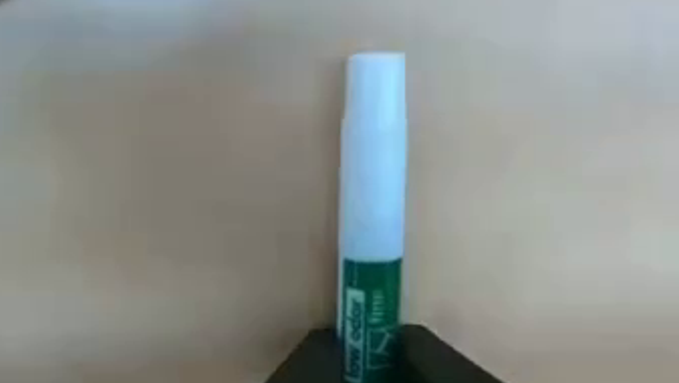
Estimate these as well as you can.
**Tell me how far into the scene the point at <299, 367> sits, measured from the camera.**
roughly 0.086 meters

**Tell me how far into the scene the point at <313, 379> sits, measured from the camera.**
roughly 0.082 meters

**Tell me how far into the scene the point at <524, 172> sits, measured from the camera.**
roughly 0.113 meters

